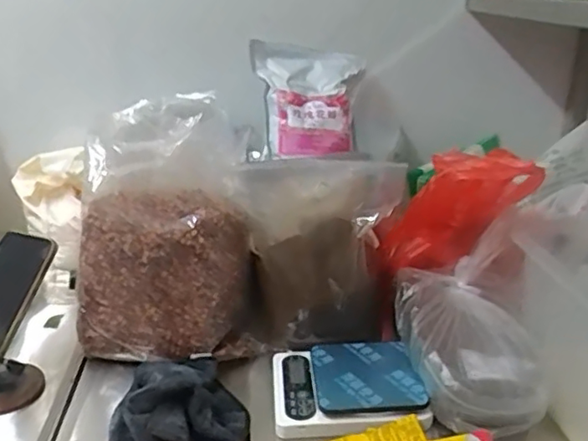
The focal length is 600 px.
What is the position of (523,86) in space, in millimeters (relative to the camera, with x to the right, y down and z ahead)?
(428, -250, 1116)

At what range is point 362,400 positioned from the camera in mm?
662

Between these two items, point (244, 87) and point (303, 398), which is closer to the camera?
point (303, 398)

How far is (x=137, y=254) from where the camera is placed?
2.370 ft

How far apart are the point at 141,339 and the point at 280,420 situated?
20.5 cm

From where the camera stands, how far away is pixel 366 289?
29.29 inches

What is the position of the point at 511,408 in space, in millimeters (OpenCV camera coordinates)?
(225, 195, 620)

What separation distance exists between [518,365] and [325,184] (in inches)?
11.52

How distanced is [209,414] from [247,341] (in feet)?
0.517

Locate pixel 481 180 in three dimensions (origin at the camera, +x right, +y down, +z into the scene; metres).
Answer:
(0.207, -0.044, 0.662)

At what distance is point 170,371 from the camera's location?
2.160ft

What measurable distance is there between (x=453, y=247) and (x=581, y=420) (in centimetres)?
31.0

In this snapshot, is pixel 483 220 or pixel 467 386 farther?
pixel 483 220

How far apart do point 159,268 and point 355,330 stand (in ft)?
0.878

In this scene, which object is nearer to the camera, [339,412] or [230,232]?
[339,412]

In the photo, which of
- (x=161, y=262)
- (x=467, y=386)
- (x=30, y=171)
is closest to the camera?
(x=467, y=386)

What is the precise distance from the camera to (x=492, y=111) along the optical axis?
123.8 centimetres

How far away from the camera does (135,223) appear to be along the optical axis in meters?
0.722

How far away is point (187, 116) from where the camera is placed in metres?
0.871

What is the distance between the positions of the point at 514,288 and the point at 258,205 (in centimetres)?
34.1

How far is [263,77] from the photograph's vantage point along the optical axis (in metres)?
0.894

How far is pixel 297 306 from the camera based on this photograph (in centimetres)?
76.3

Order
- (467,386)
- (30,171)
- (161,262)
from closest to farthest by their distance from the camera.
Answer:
(467,386), (161,262), (30,171)
